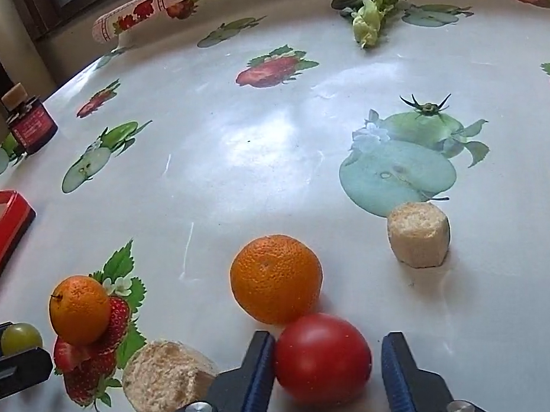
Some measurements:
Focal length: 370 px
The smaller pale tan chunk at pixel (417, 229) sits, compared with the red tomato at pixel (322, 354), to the right in the photo.
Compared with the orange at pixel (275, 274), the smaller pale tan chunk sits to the right in the photo.
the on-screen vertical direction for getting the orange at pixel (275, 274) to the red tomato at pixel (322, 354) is down
